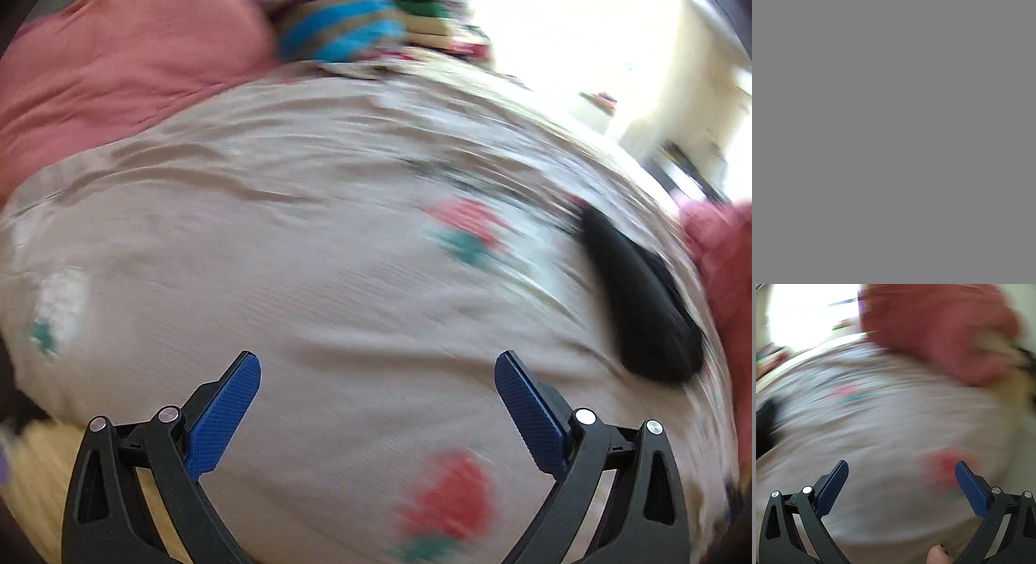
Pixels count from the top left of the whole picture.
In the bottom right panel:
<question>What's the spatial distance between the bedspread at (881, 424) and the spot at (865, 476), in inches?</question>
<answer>3.1 inches.</answer>
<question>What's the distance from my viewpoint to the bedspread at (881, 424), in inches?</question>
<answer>7.2 inches.</answer>
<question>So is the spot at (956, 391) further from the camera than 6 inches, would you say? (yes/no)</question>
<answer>Yes.</answer>
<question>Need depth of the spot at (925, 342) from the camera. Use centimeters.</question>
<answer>32.4 centimeters.</answer>
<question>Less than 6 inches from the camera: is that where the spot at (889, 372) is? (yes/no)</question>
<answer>No.</answer>
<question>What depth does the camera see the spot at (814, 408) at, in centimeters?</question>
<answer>24.3 centimeters.</answer>
